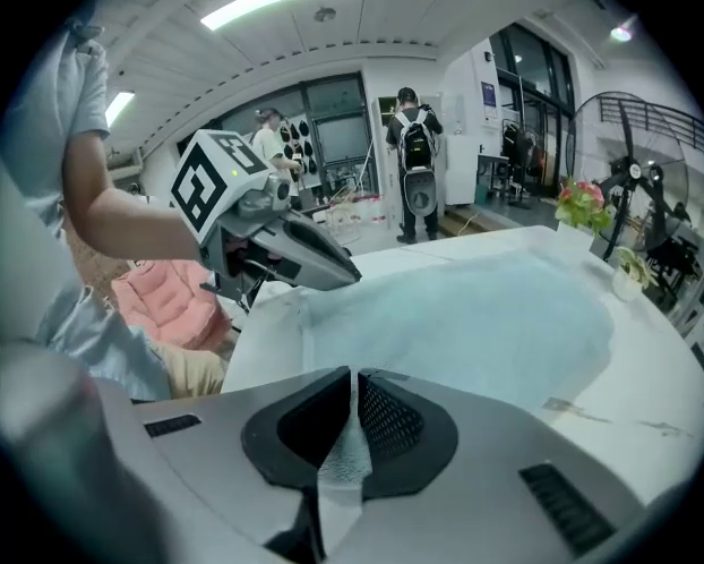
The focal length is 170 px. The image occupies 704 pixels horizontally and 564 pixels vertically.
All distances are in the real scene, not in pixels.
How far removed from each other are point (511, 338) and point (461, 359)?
0.197 feet

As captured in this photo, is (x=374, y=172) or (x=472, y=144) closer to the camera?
(x=472, y=144)

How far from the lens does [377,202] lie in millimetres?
2312

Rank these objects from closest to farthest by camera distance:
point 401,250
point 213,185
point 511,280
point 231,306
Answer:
point 213,185 < point 511,280 < point 401,250 < point 231,306

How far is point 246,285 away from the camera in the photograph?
0.566ft

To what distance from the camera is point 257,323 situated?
0.20 meters

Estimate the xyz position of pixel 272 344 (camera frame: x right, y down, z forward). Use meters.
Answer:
(-0.088, 0.068, 0.171)

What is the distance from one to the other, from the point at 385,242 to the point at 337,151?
1.80 metres

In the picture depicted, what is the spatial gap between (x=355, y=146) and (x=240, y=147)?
121.26 inches

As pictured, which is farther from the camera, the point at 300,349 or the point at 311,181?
the point at 311,181

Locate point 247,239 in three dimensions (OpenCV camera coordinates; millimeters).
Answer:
(-90, -37, 132)

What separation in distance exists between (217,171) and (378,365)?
0.19m

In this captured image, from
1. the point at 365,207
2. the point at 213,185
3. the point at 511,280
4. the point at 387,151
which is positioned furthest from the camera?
the point at 365,207

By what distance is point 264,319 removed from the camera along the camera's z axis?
0.20 m

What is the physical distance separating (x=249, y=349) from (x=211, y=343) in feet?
3.38

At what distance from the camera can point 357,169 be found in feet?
8.38

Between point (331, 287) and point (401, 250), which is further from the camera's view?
point (401, 250)

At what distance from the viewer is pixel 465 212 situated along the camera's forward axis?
208.9cm

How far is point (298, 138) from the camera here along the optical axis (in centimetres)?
228.1

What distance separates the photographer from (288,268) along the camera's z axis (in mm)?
143

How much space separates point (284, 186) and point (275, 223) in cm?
4.1

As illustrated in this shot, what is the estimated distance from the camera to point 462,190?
209.9cm

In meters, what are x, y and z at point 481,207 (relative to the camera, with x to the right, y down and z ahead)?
(1.977, -1.150, 2.130)
